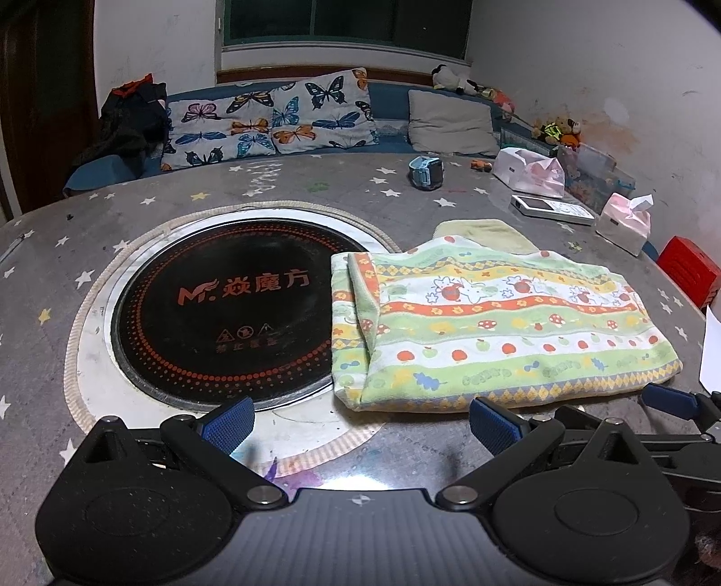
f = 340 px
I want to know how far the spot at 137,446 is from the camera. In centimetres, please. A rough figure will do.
7
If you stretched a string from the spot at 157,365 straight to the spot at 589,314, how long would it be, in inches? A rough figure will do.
14
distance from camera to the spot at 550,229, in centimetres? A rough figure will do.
41
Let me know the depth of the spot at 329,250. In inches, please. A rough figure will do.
13
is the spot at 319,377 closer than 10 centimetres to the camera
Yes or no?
No.
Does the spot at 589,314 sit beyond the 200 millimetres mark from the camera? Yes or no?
Yes.
